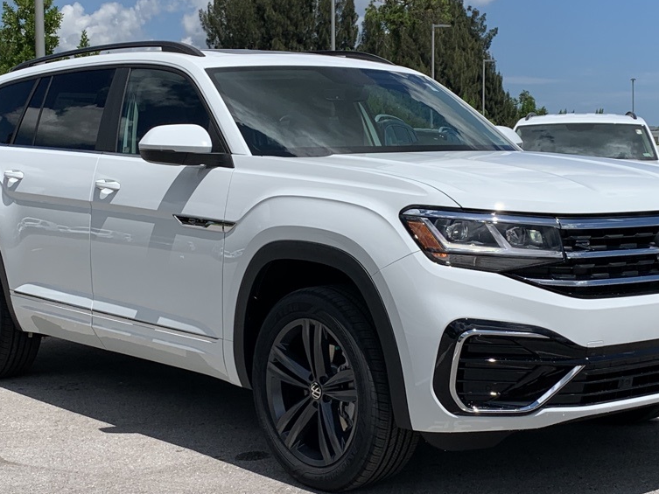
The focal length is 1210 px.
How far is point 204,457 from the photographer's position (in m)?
5.38

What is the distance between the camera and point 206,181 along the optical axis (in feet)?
17.2

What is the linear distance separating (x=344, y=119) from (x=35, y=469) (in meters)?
2.08

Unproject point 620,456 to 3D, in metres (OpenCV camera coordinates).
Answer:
(1.27, 0.92, 5.26)

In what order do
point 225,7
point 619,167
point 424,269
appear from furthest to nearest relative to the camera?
point 225,7 → point 619,167 → point 424,269

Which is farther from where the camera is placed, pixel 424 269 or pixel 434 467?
pixel 434 467

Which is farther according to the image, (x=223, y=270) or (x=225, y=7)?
(x=225, y=7)

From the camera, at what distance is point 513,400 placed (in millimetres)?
4267

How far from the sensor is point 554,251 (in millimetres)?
4228

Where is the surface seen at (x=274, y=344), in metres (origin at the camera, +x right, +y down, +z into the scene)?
(-0.22, 0.39, 4.90)

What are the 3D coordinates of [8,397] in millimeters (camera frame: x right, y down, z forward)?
(-1779, 834, 6719)

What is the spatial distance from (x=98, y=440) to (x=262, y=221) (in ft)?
5.04

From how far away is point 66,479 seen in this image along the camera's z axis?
5042 millimetres

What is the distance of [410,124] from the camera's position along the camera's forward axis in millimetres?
5888

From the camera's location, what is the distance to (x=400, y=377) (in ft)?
14.3

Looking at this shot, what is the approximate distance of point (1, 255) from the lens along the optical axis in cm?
664

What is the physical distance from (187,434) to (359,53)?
225 cm

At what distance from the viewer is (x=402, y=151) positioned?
5491mm

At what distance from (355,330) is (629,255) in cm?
104

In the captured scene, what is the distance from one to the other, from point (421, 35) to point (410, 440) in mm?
70228

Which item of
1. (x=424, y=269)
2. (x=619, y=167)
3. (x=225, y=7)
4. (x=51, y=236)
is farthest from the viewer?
(x=225, y=7)

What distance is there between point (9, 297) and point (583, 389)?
11.7ft
